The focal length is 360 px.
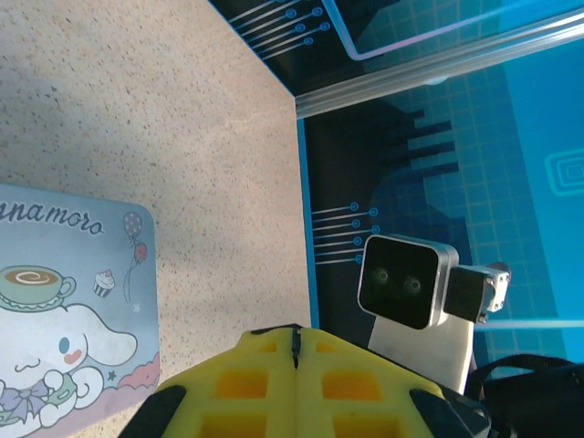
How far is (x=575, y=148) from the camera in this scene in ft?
1.950

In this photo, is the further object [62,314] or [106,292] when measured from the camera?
[106,292]

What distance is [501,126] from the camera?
2.136ft

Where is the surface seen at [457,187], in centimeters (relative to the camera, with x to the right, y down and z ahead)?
(31.3, -5.9, 66.8)

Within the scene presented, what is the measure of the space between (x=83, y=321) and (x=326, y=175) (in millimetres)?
642

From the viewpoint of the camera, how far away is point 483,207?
644 mm

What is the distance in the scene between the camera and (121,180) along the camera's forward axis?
1.074ft

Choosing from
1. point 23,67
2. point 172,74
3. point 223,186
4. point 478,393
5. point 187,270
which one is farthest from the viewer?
point 223,186

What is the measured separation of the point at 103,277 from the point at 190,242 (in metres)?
0.189

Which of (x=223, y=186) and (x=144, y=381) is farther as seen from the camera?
(x=223, y=186)

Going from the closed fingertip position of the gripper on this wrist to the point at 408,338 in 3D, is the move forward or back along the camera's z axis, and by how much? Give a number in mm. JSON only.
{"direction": "forward", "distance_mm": 87}

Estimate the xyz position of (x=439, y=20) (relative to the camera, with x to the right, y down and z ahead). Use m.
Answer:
(0.257, -0.345, 0.613)

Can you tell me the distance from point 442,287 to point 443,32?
636mm

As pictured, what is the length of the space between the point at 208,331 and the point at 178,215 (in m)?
0.137

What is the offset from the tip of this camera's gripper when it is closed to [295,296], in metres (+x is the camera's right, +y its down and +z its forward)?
(0.005, 0.103, 0.538)

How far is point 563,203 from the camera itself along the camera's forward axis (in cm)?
58.9

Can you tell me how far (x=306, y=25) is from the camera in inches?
23.91

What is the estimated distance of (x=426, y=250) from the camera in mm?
167

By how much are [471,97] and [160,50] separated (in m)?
0.573

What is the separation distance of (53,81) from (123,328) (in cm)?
20.6

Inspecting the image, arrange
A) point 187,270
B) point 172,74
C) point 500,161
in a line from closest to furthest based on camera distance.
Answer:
point 187,270
point 172,74
point 500,161

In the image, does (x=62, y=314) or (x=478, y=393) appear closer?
(x=62, y=314)

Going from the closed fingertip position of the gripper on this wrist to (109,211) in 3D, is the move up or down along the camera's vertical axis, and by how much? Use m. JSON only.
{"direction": "up", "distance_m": 0.039}

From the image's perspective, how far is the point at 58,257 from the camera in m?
0.190

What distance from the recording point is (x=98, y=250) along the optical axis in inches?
8.34

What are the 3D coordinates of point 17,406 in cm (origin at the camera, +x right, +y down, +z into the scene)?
(-12.7, 8.7, 16.3)

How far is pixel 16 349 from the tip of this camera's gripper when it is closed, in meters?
0.153
